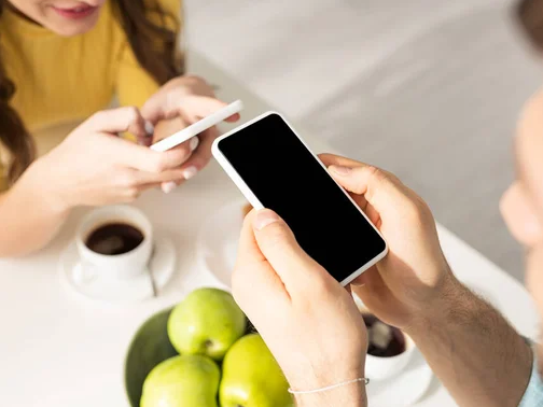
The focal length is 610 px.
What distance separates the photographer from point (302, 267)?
521 mm

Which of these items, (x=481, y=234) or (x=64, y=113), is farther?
(x=481, y=234)

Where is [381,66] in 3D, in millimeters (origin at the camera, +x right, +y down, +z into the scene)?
(376, -468, 2084)

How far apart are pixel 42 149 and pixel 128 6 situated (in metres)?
0.27

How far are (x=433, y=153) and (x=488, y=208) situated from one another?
0.24m

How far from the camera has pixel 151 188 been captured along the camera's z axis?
35.3 inches

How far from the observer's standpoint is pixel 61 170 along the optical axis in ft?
2.57

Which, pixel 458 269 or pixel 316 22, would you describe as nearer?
pixel 458 269

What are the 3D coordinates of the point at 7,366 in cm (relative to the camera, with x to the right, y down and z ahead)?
(-32, 20, 73)

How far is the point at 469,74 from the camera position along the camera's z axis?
6.80 feet

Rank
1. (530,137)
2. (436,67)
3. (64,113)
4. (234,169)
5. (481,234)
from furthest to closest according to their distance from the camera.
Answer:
(436,67)
(481,234)
(64,113)
(234,169)
(530,137)

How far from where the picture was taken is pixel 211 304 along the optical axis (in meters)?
0.67

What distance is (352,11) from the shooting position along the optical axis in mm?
2251

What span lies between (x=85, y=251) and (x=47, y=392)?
18 centimetres

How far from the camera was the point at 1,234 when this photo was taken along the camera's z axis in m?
0.79

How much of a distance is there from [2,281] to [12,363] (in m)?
0.13

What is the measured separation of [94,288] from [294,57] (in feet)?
4.75

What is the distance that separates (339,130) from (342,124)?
0.10 feet

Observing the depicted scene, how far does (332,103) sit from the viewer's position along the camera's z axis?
196 cm

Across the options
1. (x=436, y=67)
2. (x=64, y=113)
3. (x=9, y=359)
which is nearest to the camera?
(x=9, y=359)

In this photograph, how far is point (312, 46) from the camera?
2109 millimetres

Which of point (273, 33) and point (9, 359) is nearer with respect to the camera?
point (9, 359)

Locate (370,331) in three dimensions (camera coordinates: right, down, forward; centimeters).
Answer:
(12, 16, 74)
